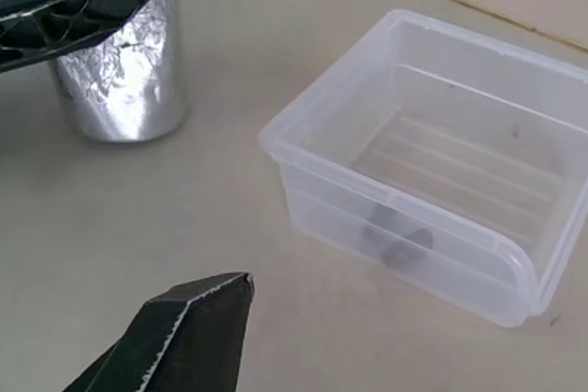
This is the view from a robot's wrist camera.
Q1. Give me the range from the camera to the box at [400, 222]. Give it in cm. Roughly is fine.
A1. 20 centimetres

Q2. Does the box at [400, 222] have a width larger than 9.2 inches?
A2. No

